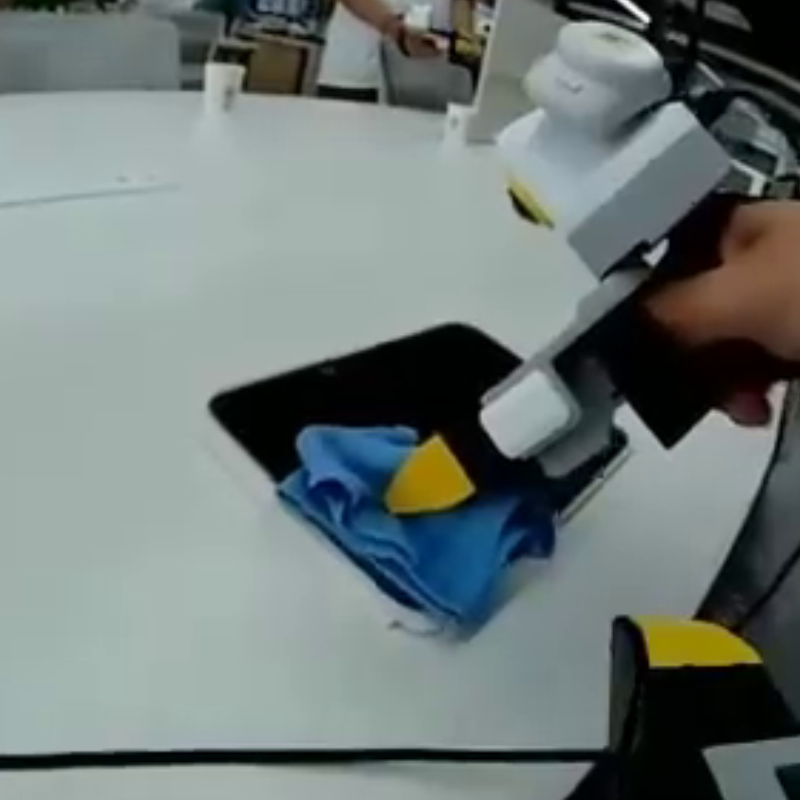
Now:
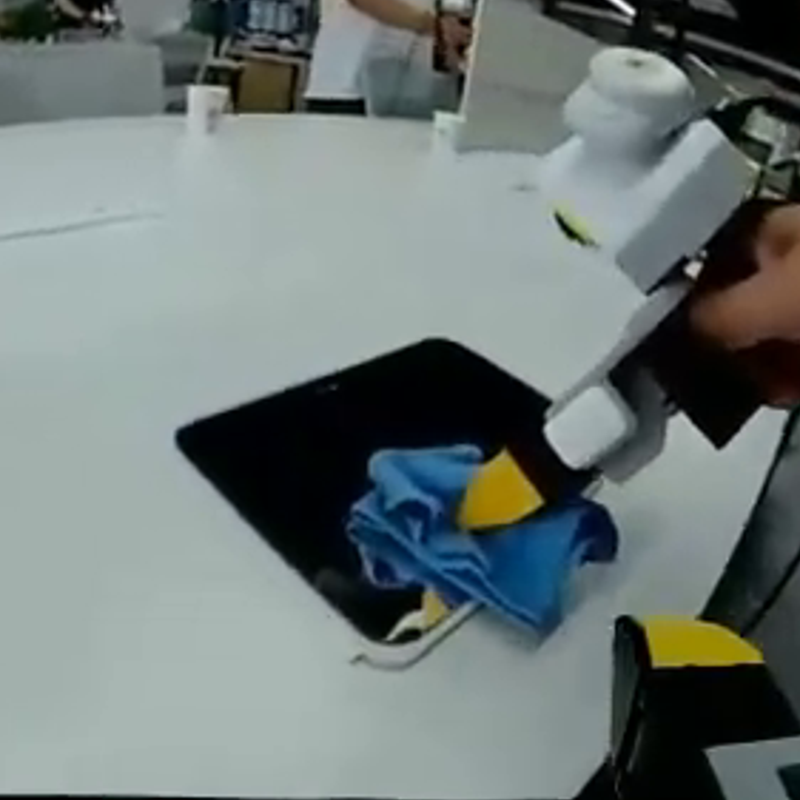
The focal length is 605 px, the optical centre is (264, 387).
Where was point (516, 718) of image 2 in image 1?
[529, 690]
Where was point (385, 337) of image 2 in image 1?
[409, 320]
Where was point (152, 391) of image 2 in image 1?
[170, 362]
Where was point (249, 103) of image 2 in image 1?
[258, 84]
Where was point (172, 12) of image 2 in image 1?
out of view
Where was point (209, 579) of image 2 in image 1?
[234, 544]
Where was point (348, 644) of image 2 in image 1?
[375, 610]
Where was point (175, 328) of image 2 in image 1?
[194, 299]
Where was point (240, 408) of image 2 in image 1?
[262, 379]
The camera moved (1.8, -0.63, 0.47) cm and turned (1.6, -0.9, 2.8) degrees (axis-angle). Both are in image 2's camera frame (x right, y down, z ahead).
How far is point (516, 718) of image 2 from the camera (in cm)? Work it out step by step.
In image 1: (529, 690)
Lens distortion: too large to triangulate
Depth ≈ 19.4 cm
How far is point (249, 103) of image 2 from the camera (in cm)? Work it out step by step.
In image 1: (258, 84)
Lens distortion: too large to triangulate
Depth ≈ 391.9 cm
